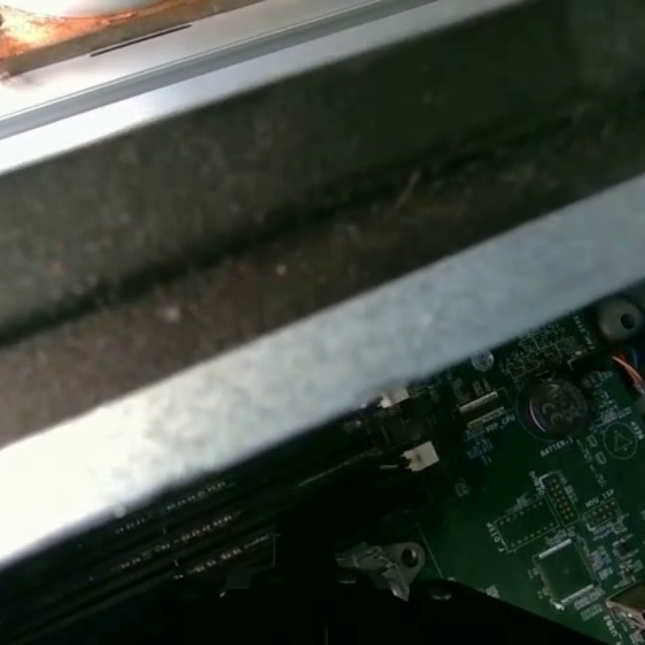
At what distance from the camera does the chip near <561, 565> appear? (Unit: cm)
About 17 centimetres.
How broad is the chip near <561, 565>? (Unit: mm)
Probably around 15 millimetres.
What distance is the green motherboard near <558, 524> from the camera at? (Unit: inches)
About 7 inches.
